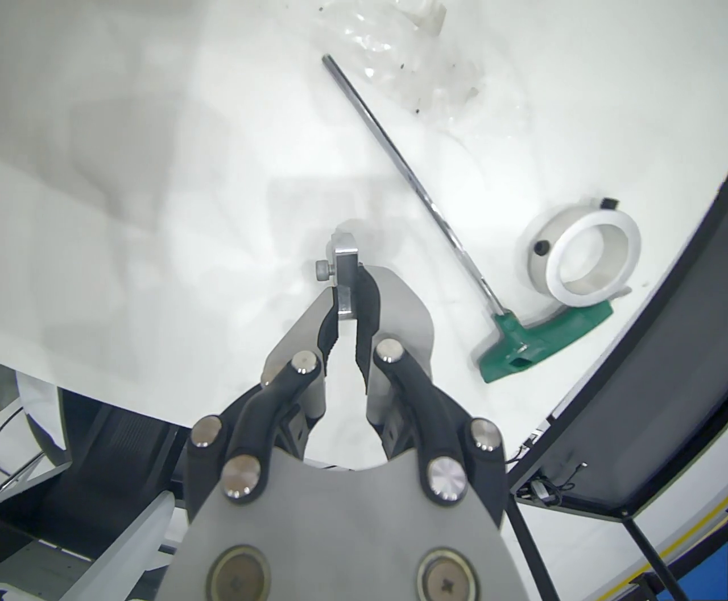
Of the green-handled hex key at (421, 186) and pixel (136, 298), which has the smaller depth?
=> The green-handled hex key at (421, 186), it seems.
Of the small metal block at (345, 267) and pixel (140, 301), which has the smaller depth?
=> The small metal block at (345, 267), it seems.
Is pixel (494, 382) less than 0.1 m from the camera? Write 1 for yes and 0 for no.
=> 0
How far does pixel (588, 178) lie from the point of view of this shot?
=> I'd say 126 mm.
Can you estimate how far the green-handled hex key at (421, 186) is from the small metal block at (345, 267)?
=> Roughly 53 mm.
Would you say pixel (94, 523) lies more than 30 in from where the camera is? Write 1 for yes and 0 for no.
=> 0
